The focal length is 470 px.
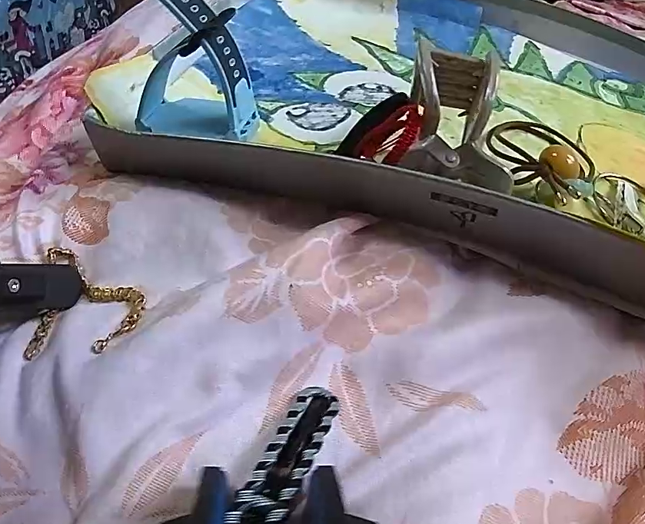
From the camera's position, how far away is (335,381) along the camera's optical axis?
0.140 metres

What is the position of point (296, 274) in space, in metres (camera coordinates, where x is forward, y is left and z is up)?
(0.150, 0.008, -0.004)

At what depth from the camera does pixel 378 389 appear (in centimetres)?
13.8

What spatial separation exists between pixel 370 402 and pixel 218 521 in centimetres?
6.2

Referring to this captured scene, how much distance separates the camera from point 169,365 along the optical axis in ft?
0.438

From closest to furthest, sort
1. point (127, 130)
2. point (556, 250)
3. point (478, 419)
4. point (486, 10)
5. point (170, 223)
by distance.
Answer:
point (478, 419) < point (556, 250) < point (170, 223) < point (127, 130) < point (486, 10)

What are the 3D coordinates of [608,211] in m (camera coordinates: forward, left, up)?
(0.180, -0.125, 0.028)

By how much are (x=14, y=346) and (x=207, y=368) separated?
8.2 cm

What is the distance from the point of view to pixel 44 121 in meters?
0.290

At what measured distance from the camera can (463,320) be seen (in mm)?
152

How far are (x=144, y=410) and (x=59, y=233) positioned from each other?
106 millimetres

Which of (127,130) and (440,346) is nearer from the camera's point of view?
(440,346)

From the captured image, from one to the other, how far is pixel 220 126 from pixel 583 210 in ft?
0.526

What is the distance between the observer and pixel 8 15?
715 millimetres

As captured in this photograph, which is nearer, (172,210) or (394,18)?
(172,210)

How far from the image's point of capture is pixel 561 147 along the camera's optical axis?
0.580 feet

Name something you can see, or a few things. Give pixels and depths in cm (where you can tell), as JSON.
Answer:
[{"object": "black-and-white braided band", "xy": [285, 464]}, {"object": "shallow grey tray", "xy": [334, 187], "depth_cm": 17.3}, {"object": "floral sheet", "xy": [413, 382], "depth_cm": 13.9}]

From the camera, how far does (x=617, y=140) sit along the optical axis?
223 mm
